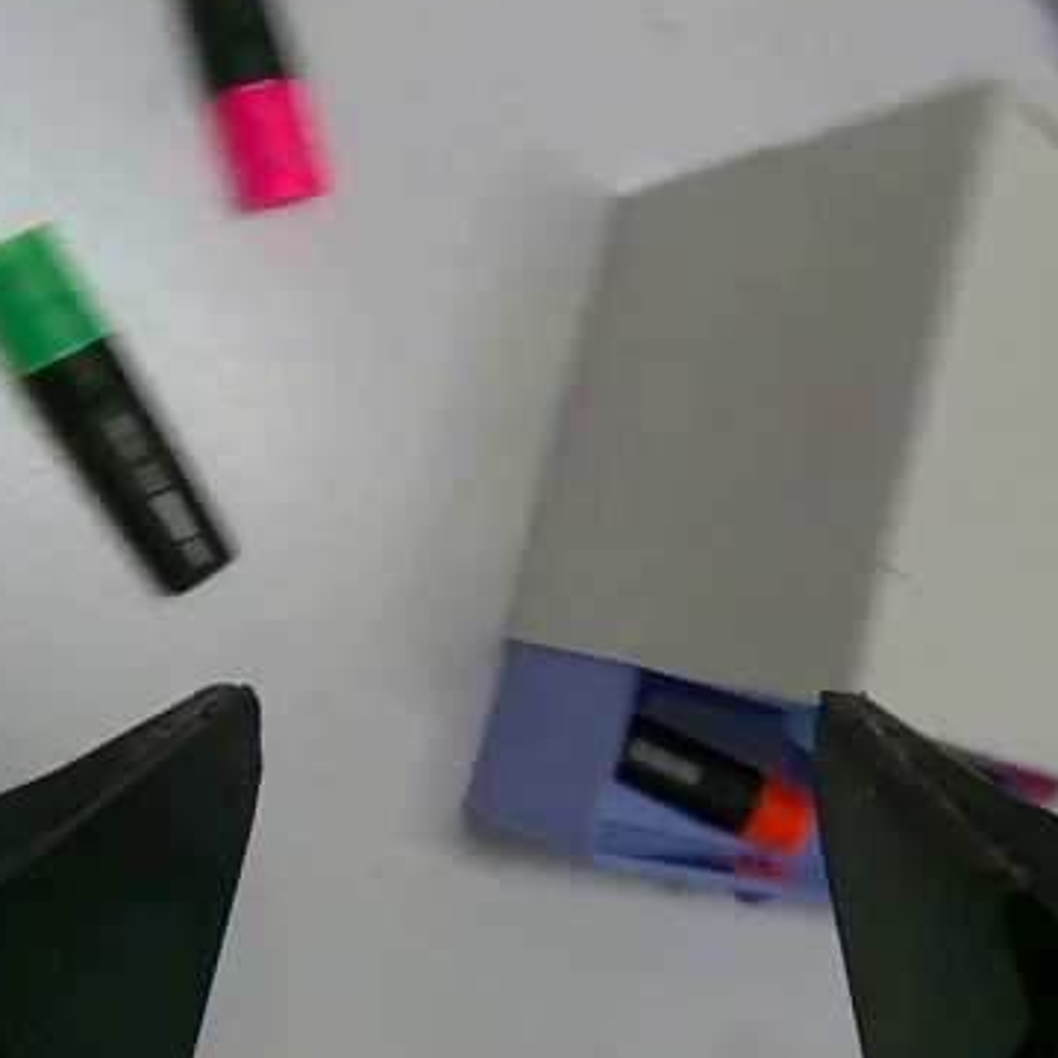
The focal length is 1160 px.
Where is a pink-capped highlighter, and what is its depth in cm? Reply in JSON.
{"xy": [263, 119], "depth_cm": 33.3}
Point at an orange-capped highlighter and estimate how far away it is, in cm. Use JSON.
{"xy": [668, 765], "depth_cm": 42.6}
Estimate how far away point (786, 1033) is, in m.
0.510
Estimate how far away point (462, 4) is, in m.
0.385
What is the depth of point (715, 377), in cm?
35.4
